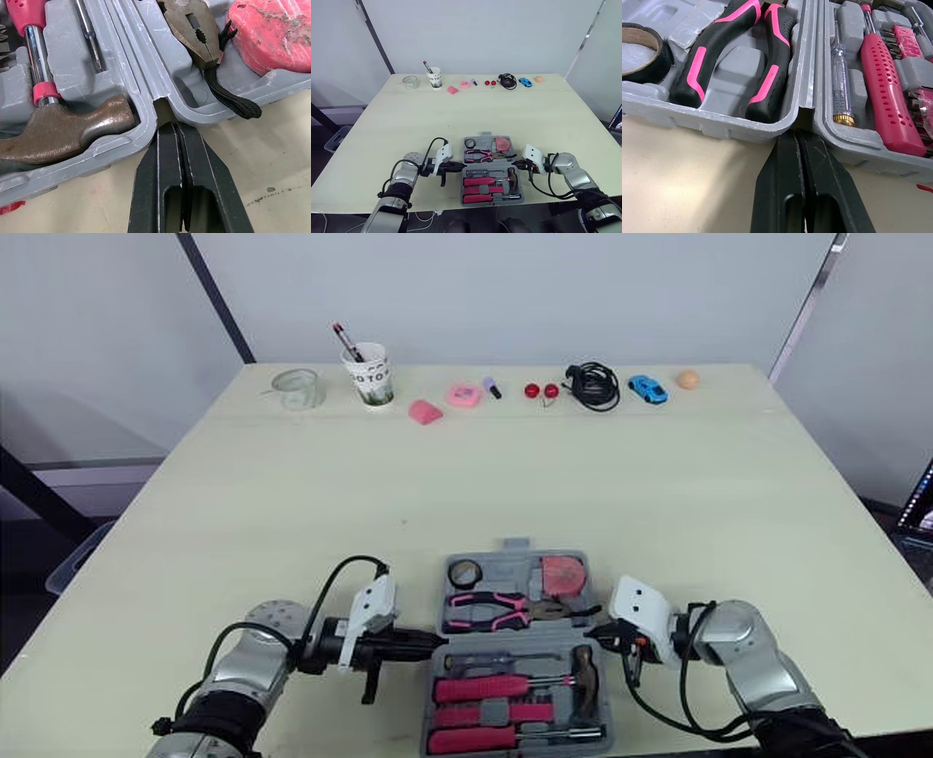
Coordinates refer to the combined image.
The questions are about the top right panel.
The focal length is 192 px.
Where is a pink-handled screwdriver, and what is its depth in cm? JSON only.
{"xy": [886, 92], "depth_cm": 10.9}
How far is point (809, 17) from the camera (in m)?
0.133
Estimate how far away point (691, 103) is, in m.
0.083
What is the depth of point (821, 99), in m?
0.091
